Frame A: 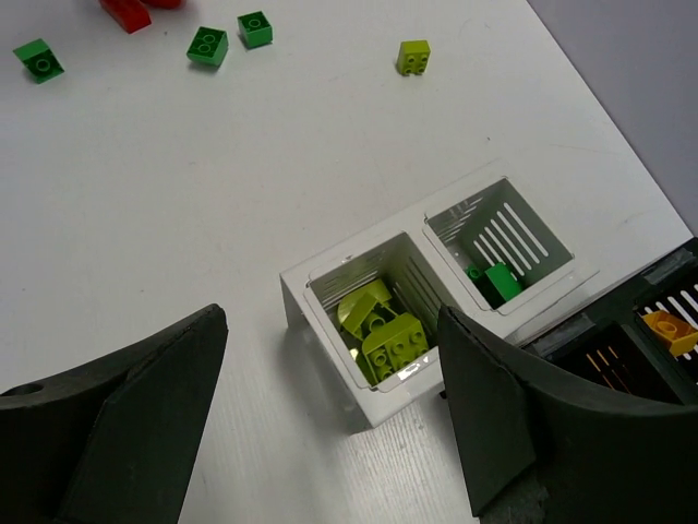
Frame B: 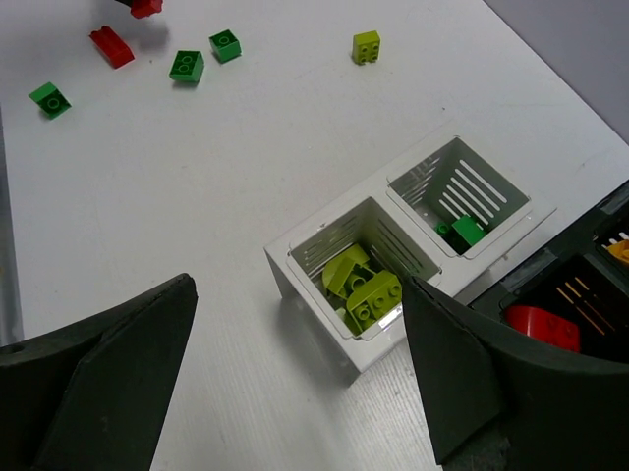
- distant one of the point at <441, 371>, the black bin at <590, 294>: The black bin at <590, 294>.
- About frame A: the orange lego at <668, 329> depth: 331 mm.
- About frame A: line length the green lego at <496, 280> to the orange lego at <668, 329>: 138 mm.
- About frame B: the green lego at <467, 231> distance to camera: 334 mm.
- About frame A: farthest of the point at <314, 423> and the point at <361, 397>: The point at <314, 423>.
